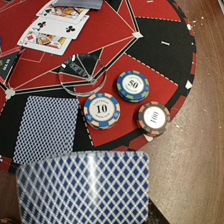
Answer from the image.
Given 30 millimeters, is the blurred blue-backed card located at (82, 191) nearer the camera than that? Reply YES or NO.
NO

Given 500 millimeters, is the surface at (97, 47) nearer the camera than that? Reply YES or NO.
YES

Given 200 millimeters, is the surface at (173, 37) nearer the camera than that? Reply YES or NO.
NO

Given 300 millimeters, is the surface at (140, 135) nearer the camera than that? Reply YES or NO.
YES

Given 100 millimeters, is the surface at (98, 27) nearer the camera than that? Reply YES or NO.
NO

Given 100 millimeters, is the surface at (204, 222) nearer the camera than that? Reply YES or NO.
NO

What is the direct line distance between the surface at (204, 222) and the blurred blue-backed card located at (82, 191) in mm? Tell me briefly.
About 203 millimeters apart.

